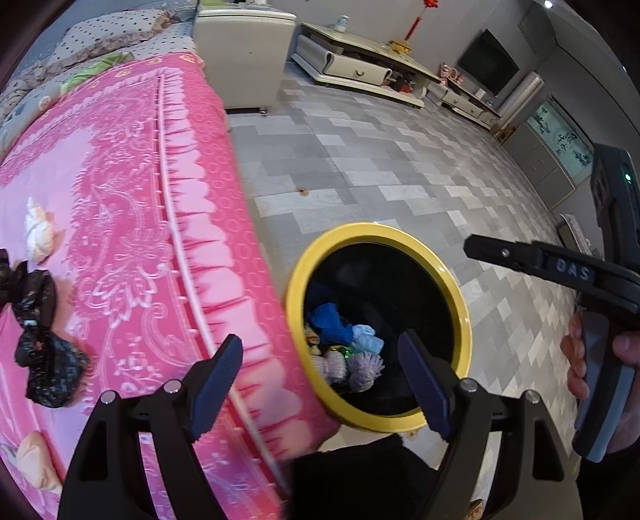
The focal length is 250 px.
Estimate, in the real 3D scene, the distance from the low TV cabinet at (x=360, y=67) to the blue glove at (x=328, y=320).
198.4 cm.

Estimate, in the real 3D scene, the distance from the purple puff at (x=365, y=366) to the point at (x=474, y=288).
98.3 cm.

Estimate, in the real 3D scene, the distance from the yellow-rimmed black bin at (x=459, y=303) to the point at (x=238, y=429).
34.0 cm.

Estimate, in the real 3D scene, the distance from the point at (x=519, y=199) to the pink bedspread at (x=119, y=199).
333.9 cm.

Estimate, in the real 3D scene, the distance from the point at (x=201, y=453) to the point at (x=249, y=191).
89.0 cm.

